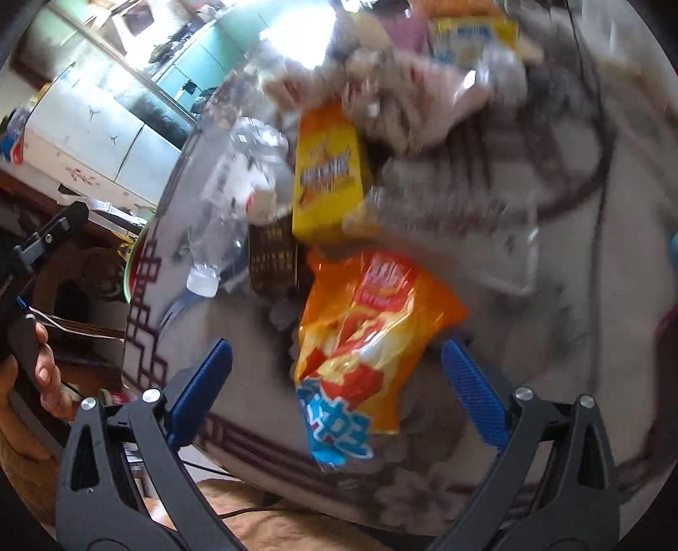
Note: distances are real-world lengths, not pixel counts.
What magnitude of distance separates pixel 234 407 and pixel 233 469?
0.073 m

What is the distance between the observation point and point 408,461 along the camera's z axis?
5.56 inches

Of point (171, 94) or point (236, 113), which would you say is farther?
point (171, 94)

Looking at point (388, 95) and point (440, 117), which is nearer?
point (388, 95)

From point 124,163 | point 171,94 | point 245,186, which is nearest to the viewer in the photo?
point 245,186

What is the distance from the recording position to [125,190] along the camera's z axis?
4.082 ft

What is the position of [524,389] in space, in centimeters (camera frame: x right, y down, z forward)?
(6.3, 4.1, 6.3)

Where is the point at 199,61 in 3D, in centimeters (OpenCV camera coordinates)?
(-123.5, -182.5, 154.1)

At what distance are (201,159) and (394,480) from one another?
46.6cm

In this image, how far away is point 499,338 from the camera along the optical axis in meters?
0.145

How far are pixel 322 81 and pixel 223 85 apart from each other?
424mm

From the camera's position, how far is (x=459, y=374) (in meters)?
0.090

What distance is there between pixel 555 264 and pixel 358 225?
15.0cm

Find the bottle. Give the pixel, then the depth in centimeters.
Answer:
(229, 199), 21.2 centimeters

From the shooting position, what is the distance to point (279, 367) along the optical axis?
19.9 cm

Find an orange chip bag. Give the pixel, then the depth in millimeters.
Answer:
[373,339], 127 millimeters

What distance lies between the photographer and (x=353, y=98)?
16.7 cm

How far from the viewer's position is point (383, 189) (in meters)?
0.162

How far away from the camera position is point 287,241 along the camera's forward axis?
0.194 m
